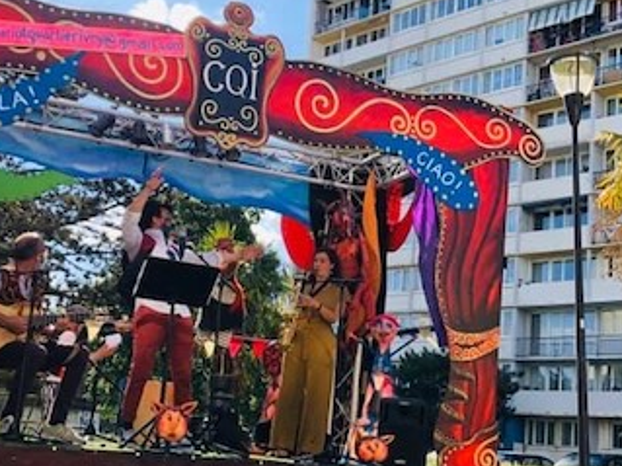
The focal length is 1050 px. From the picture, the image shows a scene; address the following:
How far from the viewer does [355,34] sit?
60.3 meters

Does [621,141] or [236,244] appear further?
[621,141]

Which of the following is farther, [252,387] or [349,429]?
[252,387]

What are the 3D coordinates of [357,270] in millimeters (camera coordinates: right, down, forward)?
(505, 402, 11296)

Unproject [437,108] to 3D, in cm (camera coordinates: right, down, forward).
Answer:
(128, -126, 1065)

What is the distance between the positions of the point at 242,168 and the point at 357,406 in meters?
2.85

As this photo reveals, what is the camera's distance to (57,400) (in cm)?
981

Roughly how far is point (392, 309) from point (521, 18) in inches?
605

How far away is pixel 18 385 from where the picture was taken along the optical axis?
919 centimetres

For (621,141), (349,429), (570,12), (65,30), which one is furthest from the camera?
(570,12)

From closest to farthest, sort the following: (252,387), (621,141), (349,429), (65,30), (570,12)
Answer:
(65,30)
(349,429)
(621,141)
(252,387)
(570,12)

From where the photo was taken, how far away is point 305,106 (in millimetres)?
10063

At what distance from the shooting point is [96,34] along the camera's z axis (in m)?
9.23

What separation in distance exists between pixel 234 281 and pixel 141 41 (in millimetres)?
3152

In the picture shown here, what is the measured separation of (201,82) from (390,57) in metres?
48.0

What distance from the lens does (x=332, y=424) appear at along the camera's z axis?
1121 cm

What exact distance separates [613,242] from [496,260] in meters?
9.20

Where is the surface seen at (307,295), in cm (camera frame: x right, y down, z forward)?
(-4, 66, 1111)

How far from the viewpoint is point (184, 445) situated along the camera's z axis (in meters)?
9.54

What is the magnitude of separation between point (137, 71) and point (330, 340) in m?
3.60

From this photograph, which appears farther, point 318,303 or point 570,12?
point 570,12

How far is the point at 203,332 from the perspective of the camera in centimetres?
1145

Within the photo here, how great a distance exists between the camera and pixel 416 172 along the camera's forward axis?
1046 centimetres
